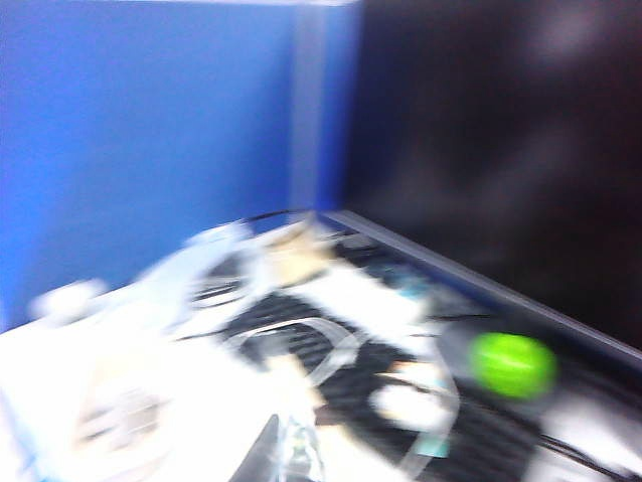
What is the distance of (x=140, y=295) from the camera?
75.0 cm

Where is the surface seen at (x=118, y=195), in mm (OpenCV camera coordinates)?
(-316, -71, 721)

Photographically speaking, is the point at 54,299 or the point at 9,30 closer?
the point at 9,30

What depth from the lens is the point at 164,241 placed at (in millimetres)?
811

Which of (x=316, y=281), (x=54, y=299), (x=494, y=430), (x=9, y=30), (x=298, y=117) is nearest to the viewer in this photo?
(x=494, y=430)

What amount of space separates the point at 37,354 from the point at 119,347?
0.134 meters

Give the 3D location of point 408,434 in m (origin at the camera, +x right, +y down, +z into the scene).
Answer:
(0.094, 0.208, 0.494)

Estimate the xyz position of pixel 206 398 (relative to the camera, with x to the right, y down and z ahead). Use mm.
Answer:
(-142, 197, 574)

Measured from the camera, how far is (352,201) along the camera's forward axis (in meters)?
0.698

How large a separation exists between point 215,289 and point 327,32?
0.497 metres

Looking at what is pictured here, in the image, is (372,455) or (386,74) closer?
(372,455)

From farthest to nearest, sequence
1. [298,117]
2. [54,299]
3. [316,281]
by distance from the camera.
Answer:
[298,117], [316,281], [54,299]

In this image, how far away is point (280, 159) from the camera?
3.068 ft

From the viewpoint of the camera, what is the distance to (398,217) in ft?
2.096

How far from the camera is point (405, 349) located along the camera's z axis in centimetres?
60.4

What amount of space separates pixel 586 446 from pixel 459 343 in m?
0.195

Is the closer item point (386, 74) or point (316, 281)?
point (386, 74)

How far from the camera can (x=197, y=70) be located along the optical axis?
73.6cm

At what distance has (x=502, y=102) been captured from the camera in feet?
1.597

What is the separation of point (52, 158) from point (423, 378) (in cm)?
56.3

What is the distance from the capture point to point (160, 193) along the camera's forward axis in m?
0.771

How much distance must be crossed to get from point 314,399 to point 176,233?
1.403ft

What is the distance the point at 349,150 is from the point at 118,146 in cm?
34.6
